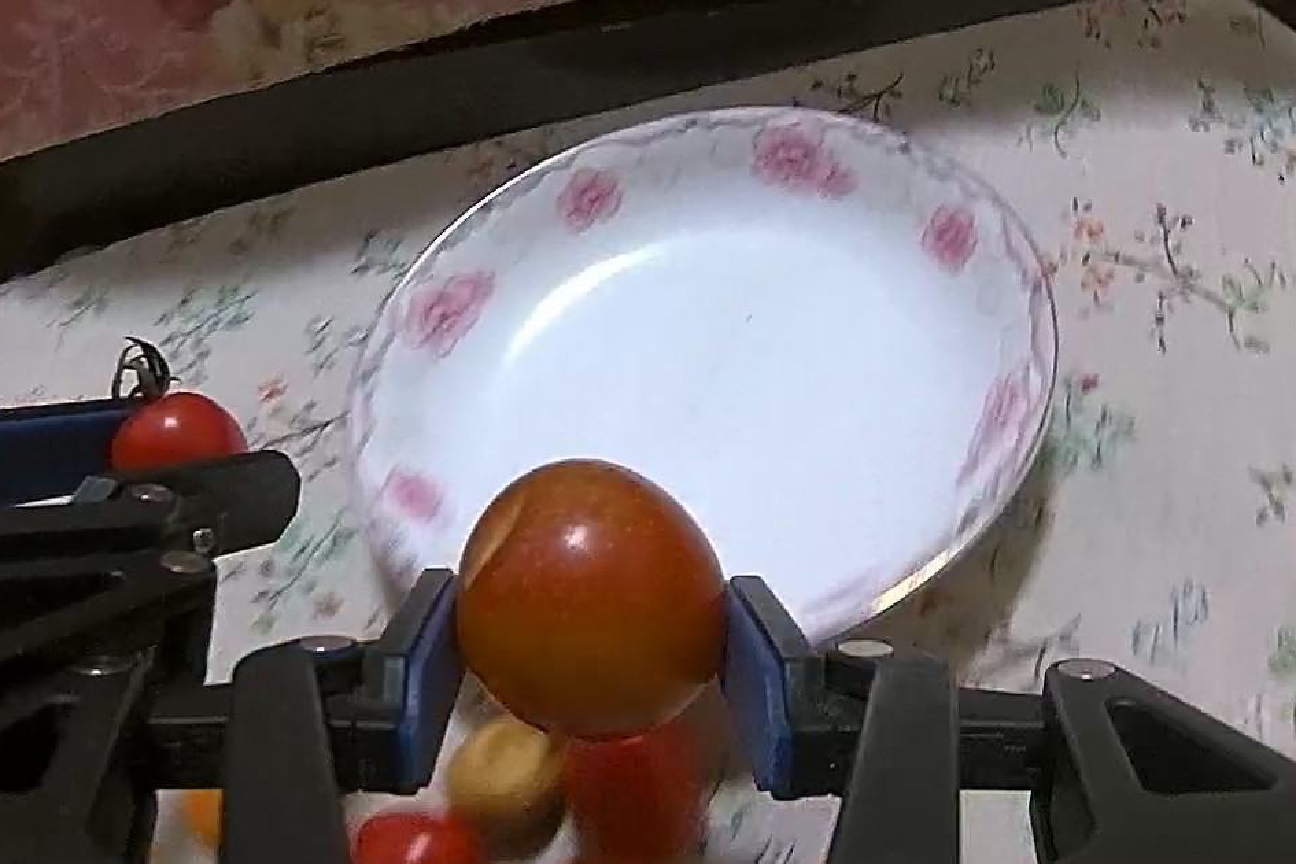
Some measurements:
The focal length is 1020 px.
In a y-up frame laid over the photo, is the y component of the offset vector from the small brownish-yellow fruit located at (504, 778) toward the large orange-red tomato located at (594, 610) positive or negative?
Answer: positive
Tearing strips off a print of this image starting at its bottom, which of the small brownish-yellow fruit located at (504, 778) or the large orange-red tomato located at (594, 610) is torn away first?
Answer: the small brownish-yellow fruit
